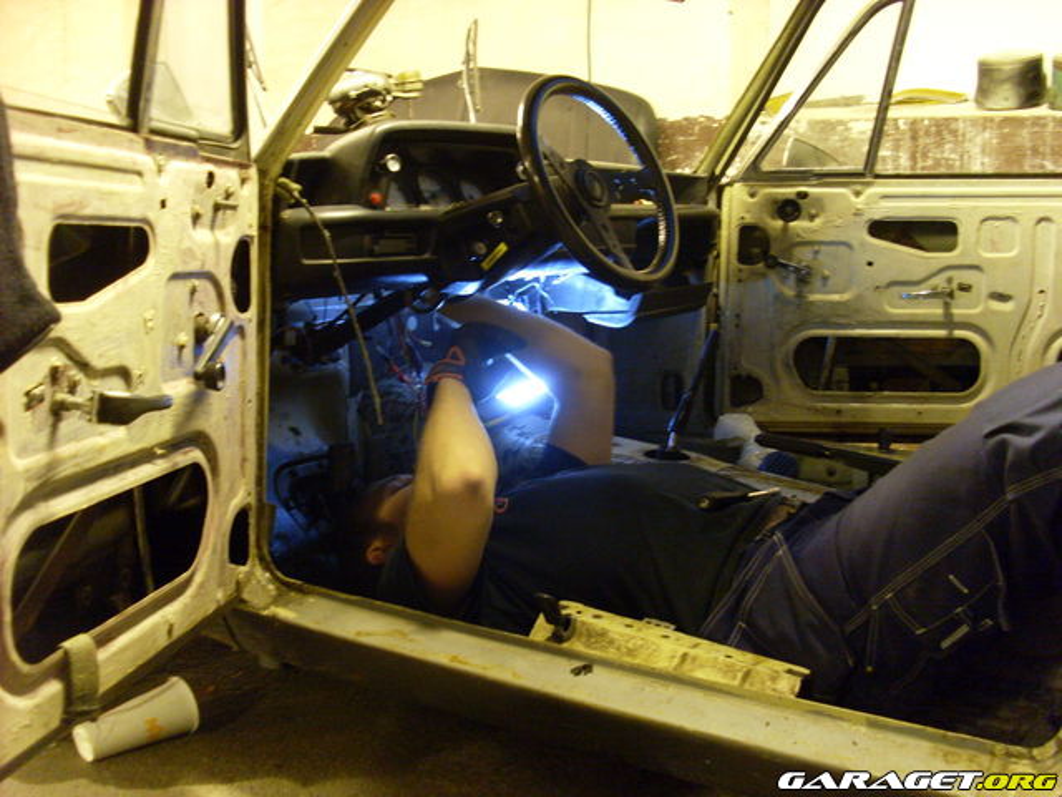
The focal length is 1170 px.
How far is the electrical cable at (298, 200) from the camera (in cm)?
163.0
